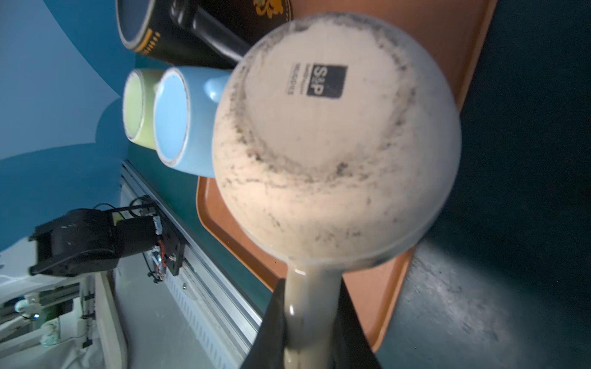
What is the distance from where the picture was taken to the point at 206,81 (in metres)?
0.118

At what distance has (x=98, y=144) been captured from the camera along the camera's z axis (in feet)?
1.751

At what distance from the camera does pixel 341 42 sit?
0.209 ft

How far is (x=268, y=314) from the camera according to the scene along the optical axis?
0.236 feet

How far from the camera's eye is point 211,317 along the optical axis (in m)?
0.295

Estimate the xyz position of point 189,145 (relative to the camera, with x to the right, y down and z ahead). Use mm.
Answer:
(-60, -14, 116)

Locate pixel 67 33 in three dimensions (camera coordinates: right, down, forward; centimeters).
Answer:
(-48.9, -27.6, 44.0)

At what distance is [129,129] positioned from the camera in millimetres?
180

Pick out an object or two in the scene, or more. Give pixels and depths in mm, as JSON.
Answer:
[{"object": "cream speckled mug", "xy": [335, 144], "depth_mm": 57}]

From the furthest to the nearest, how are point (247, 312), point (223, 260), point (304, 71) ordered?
1. point (223, 260)
2. point (247, 312)
3. point (304, 71)

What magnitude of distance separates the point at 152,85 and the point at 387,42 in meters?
0.176

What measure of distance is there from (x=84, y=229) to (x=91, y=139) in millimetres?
334

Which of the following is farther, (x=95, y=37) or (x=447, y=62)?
(x=95, y=37)

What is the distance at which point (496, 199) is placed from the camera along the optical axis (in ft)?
0.381

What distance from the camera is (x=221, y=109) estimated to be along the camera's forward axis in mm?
70

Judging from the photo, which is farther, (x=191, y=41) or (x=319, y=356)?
(x=191, y=41)

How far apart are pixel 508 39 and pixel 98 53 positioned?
2.323 feet
